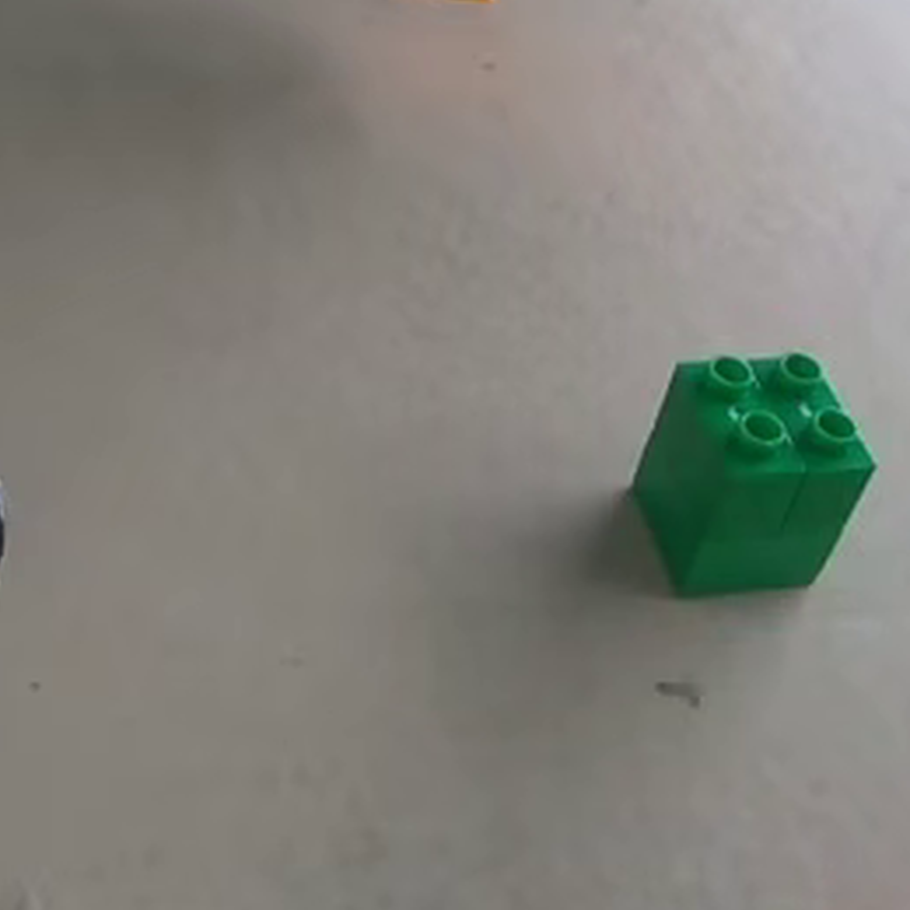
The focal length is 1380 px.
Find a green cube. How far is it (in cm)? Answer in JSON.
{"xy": [757, 463], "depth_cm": 25.0}
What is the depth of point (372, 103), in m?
0.378
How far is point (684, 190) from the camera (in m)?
0.364
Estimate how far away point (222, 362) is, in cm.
30.2
